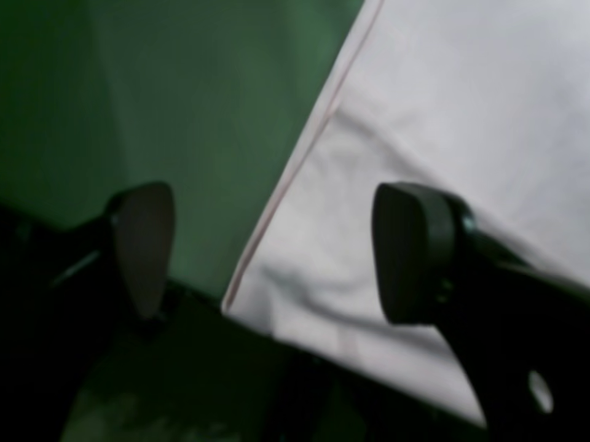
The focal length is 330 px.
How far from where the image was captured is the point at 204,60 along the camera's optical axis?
186 millimetres

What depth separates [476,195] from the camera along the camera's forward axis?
0.716ft

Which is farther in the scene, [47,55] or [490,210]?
[490,210]

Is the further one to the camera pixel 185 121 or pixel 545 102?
pixel 545 102

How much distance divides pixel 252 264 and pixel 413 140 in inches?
4.90

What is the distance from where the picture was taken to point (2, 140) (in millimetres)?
167

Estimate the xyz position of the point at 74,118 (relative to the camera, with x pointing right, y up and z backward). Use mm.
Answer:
(-119, 56, -174)

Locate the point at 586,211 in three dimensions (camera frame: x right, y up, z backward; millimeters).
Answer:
(200, 6, -238)

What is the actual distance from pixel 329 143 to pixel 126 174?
116 mm

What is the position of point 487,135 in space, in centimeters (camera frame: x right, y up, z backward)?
(12.3, 5.5, -22.1)

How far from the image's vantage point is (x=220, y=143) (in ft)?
0.62

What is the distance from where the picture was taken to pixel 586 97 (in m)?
0.24

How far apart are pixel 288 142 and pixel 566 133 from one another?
0.628ft

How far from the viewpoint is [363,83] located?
20.4 cm

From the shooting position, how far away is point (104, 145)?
17.7 cm

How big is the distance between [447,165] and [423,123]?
30 mm

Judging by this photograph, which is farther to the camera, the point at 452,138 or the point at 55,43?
the point at 452,138

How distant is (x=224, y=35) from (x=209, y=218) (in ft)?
0.34

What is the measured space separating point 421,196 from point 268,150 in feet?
0.42

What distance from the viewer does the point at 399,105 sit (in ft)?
0.68

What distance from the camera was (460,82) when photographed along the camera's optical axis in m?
0.22
